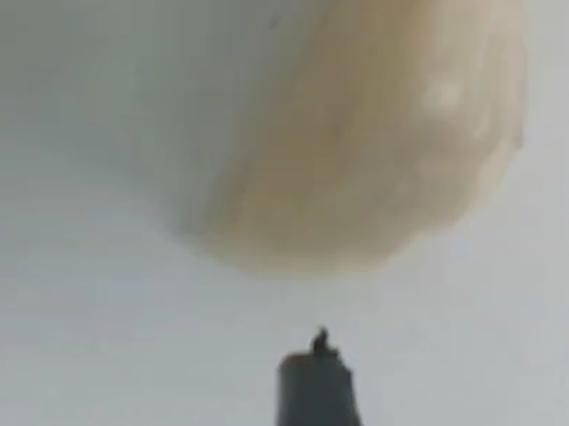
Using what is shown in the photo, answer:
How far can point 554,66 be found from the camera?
0.596 ft

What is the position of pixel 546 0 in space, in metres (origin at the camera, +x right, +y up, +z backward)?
(0.035, 0.029, -0.180)

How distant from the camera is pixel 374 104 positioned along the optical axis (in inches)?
6.72

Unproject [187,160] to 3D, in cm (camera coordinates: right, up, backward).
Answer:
(-1.3, 0.7, -18.1)

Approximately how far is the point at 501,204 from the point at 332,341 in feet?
0.100

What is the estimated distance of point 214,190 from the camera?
0.595 ft

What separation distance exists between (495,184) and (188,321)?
1.85 inches

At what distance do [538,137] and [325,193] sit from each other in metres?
0.031

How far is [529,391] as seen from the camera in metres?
0.191

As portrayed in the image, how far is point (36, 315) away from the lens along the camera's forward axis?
0.184 m

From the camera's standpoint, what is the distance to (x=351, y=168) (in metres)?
0.176

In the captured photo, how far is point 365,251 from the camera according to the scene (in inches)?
7.24

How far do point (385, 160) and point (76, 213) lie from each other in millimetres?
44

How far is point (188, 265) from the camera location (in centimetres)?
18.4

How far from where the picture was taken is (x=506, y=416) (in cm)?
19.1

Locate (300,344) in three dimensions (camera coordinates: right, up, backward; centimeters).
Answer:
(0.2, -1.9, -18.7)

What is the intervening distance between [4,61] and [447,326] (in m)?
0.073

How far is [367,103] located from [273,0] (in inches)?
0.80
